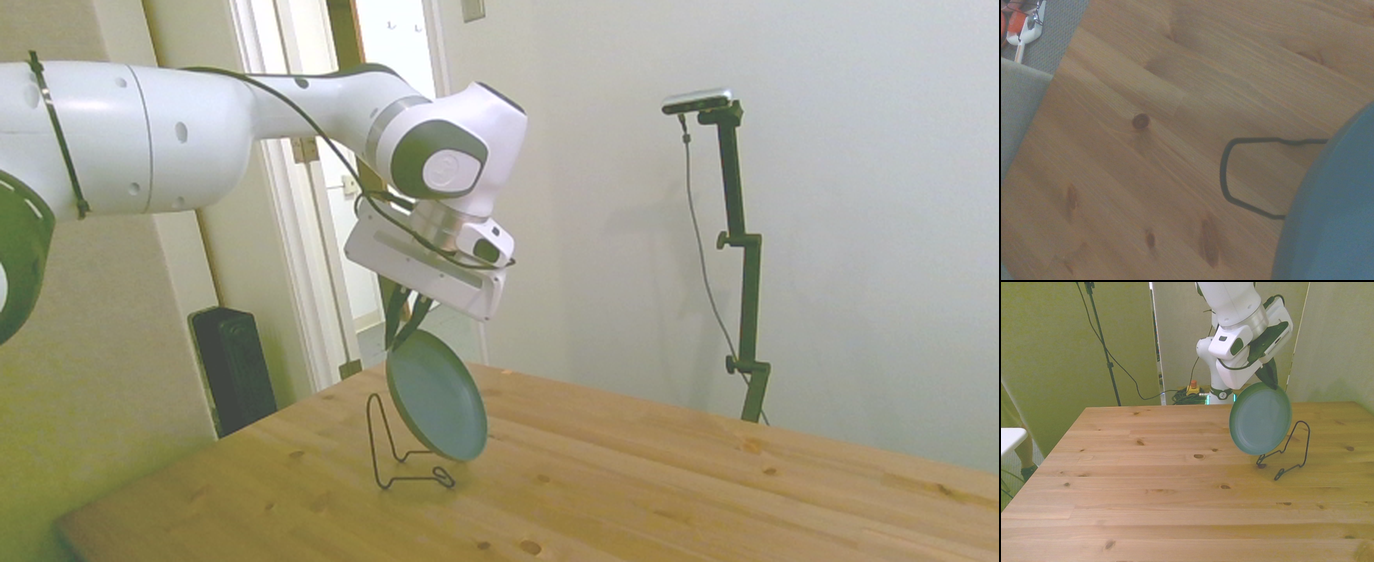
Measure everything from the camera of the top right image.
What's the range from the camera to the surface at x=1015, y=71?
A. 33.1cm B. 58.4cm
B
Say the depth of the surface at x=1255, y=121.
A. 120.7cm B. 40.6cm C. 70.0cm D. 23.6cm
B
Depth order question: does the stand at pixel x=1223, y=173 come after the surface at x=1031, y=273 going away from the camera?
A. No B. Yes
A
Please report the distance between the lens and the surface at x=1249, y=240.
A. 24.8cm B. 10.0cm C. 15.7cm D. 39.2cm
D
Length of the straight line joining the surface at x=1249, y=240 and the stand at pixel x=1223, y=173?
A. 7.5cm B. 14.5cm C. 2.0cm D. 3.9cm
A
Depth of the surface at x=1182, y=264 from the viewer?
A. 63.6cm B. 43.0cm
B
